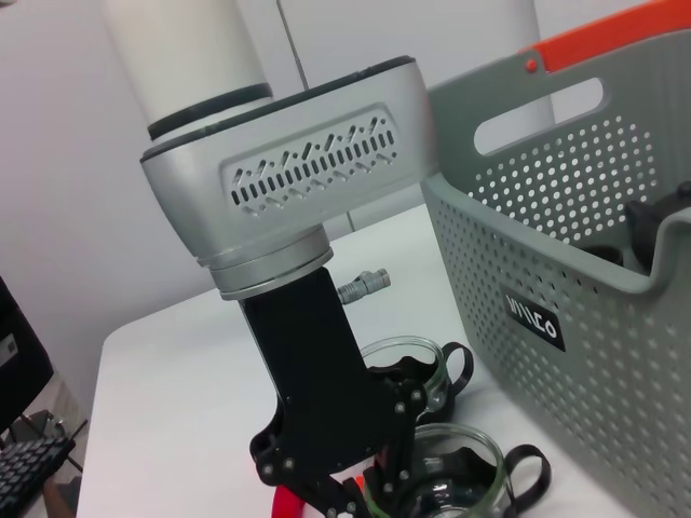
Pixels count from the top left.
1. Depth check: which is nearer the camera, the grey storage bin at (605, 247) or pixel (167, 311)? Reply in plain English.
The grey storage bin at (605, 247) is the nearer one.
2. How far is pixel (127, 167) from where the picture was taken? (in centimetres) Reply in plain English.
71.9 centimetres, roughly.
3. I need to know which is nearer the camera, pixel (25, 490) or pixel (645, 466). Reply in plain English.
pixel (645, 466)
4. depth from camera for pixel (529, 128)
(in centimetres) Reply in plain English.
Pixel (529, 128) sits about 81.2 centimetres away.
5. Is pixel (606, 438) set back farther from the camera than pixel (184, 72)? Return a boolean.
true
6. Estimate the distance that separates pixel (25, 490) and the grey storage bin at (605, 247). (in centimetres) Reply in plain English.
Around 78.3 centimetres, point to point.
